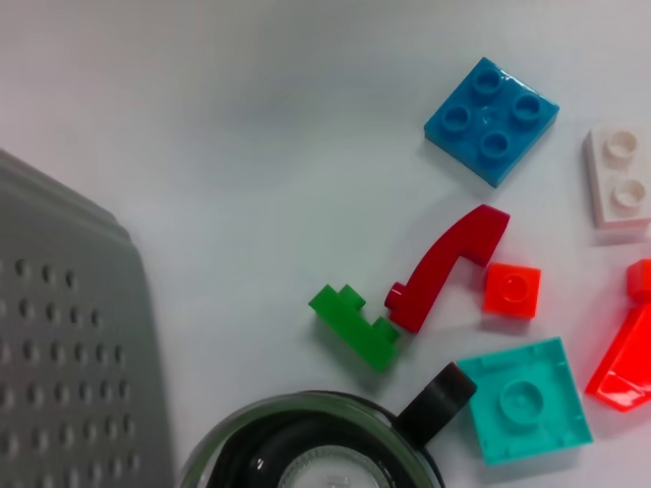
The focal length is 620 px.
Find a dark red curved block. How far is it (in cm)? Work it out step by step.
Position in the image: (448, 267)
Edge pixels: (393, 321), (503, 211)
Size in the image = √((503 − 393)² + (321 − 211)²) = 156 px
Physical size ≈ 5.0 cm
Distance = focal length × physical size ÷ size in the image = 620 × 5.0 ÷ 156 = 19.9 cm
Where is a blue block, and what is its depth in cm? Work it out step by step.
Position in the image: (490, 118)
Edge pixels: (460, 162), (519, 81)
Size in the image = √((519 − 460)² + (162 − 81)²) = 100 px
Physical size ≈ 3.2 cm
Distance = focal length × physical size ÷ size in the image = 620 × 3.2 ÷ 100 = 19.8 cm
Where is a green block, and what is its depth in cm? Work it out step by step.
Position in the image: (356, 325)
Edge pixels: (322, 288), (393, 356)
Size in the image = √((393 − 322)² + (356 − 288)²) = 98 px
Physical size ≈ 3.2 cm
Distance = focal length × physical size ÷ size in the image = 620 × 3.2 ÷ 98 = 20.2 cm
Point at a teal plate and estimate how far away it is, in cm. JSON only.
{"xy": [524, 398], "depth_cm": 18.8}
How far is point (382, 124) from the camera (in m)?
0.221
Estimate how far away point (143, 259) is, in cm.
22.9
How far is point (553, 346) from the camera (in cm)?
18.8
